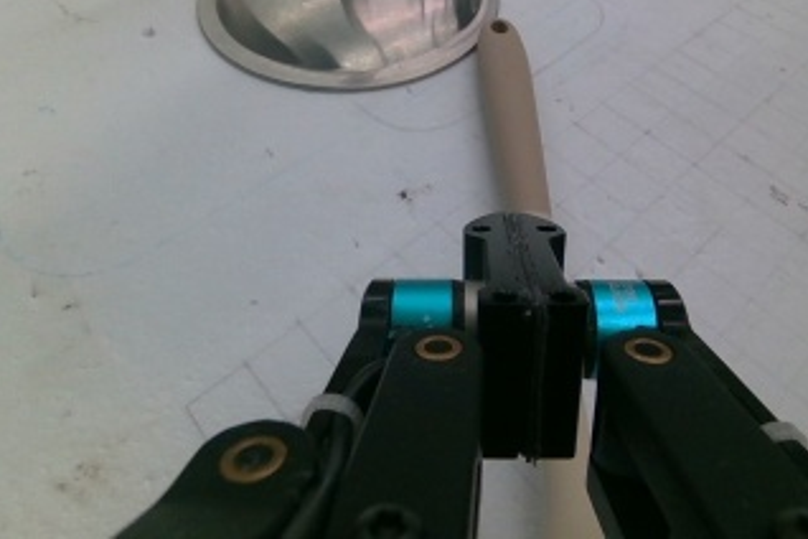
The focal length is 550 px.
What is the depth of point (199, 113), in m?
0.225
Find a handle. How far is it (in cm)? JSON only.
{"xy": [511, 130], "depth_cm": 21.4}
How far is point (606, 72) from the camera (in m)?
0.253
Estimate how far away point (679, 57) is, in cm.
26.3
